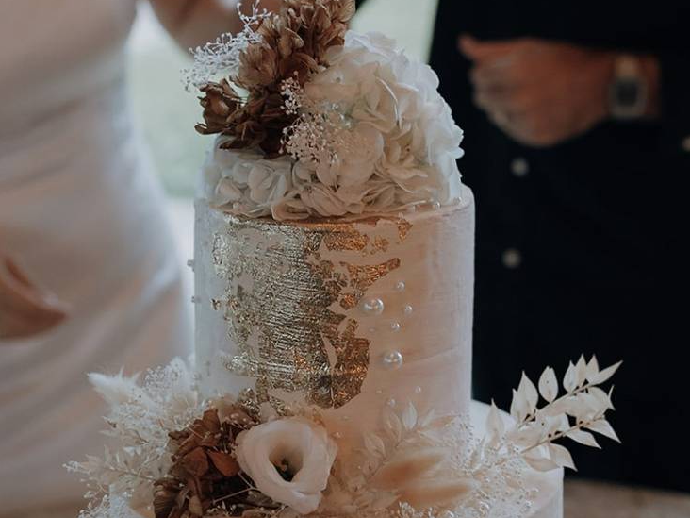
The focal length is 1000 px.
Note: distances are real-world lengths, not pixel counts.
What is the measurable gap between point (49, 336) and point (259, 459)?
3.65 ft

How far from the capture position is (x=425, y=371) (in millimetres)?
784

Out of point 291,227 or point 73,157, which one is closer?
point 291,227

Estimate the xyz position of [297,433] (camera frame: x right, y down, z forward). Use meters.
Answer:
(-0.03, 0.13, 0.72)

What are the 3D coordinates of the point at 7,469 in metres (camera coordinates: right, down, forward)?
(-0.58, 0.36, 1.70)

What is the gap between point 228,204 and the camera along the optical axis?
0.77 meters

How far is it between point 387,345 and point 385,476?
0.32 ft

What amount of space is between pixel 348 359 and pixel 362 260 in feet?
0.25

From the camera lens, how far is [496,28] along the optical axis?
169cm

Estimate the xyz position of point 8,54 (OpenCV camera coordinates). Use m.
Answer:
(-0.52, -0.31, 1.53)

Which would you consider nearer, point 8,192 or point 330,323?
point 330,323

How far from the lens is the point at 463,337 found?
2.69ft

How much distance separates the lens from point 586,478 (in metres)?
1.66

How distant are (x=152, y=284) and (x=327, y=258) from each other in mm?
1093

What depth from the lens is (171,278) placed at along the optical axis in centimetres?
179

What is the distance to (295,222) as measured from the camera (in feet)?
2.40

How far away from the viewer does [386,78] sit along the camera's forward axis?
727mm

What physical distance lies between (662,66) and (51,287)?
1.05 meters

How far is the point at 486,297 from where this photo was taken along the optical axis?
5.71ft

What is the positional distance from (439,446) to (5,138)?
112 centimetres

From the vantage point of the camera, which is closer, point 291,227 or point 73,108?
point 291,227
